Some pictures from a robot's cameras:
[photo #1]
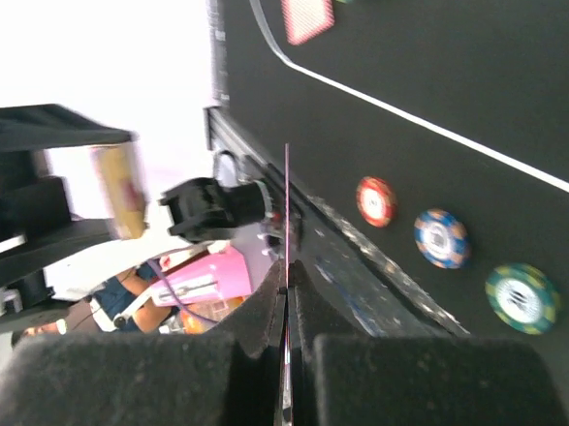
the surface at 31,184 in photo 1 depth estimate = 291 mm
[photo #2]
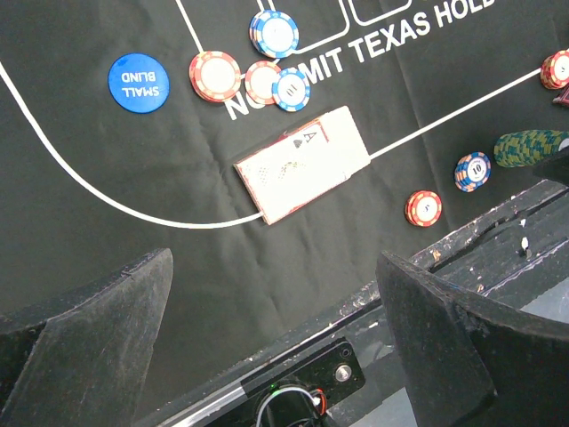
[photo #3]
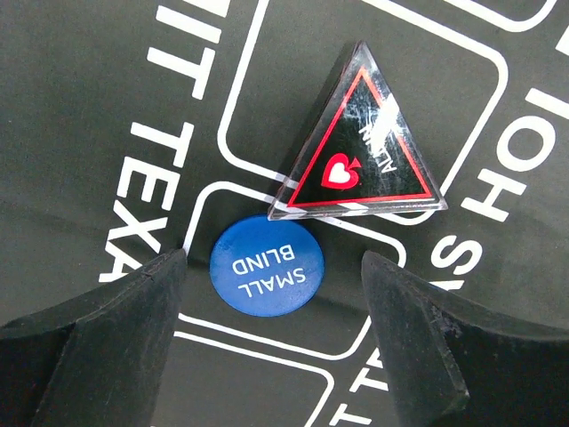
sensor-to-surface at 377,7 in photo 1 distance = 282 mm
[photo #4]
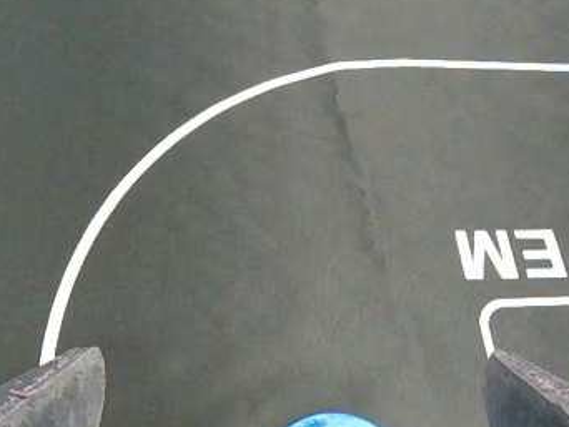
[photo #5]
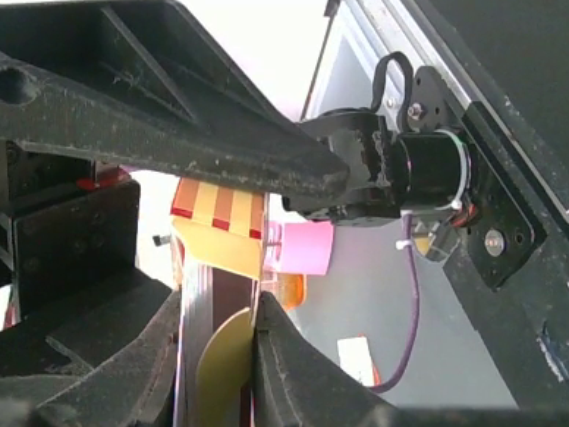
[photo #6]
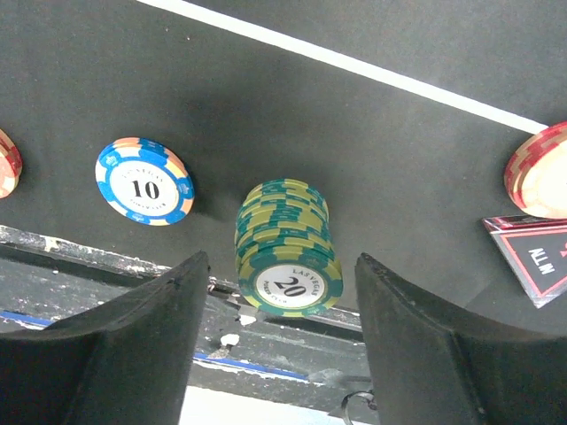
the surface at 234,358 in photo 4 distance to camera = 217 mm
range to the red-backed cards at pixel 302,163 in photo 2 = 332 mm
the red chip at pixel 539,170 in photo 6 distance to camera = 126 mm
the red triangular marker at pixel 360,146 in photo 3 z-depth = 129 mm
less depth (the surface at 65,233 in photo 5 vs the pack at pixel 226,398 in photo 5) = The pack at pixel 226,398 in photo 5
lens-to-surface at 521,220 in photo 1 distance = 217 mm
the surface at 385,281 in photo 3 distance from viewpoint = 115 mm
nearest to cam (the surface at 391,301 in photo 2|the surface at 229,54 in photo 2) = The surface at 391,301 in photo 2
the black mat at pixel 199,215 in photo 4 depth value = 250 mm
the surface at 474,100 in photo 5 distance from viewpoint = 470 mm
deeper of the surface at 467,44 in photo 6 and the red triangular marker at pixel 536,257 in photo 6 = The red triangular marker at pixel 536,257 in photo 6
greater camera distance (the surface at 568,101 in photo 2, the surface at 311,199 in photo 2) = The surface at 568,101 in photo 2
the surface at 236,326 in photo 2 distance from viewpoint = 362 mm
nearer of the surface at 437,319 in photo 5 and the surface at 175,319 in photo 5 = The surface at 175,319 in photo 5
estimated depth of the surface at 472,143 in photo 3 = 136 mm
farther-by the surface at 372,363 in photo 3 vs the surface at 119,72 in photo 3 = 55 mm
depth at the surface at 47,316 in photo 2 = 78 mm
